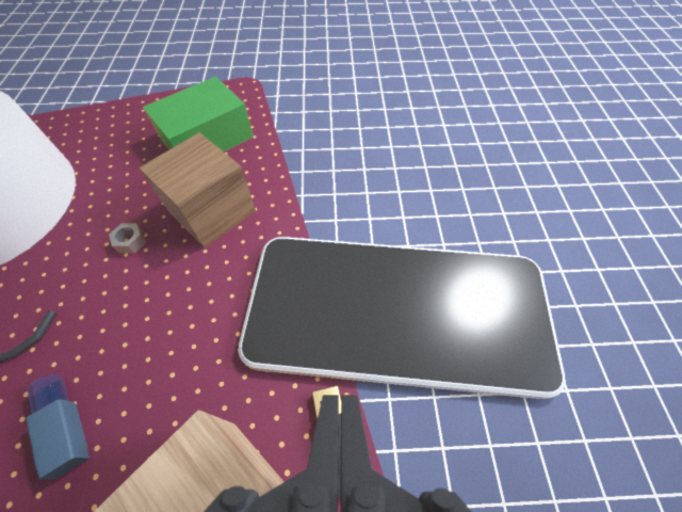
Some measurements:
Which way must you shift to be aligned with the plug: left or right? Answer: left
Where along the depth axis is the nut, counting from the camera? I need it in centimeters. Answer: roughly 21.4 centimeters
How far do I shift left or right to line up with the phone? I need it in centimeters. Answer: right 3.2 centimeters
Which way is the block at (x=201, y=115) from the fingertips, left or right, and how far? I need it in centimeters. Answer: left 9.3 centimeters
